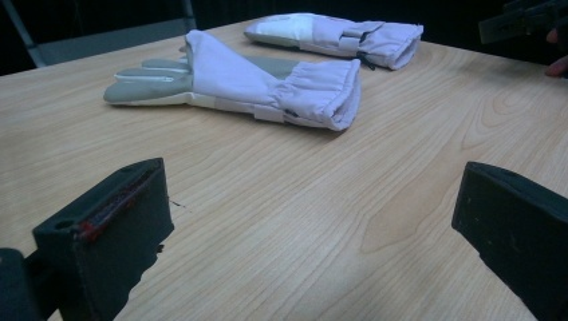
In camera coordinates, the spot at x=184, y=304 has a depth of 5.1 in.
In this image, the depth of the spot at x=35, y=129 is roughly 10.2 in.
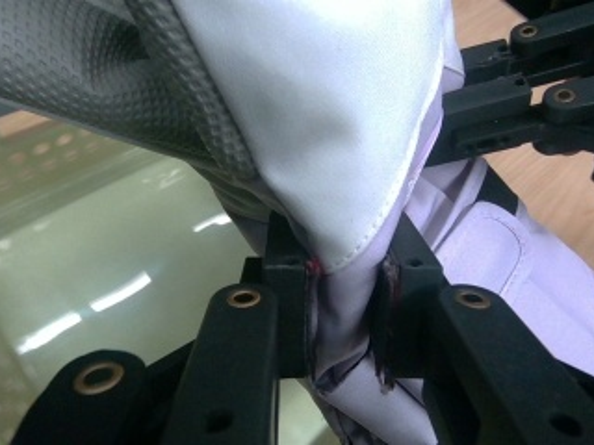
In camera coordinates, the spot at x=227, y=317 has a depth of 2.6 in.
In this image, the depth of the spot at x=565, y=173 is roughly 17.1 in.
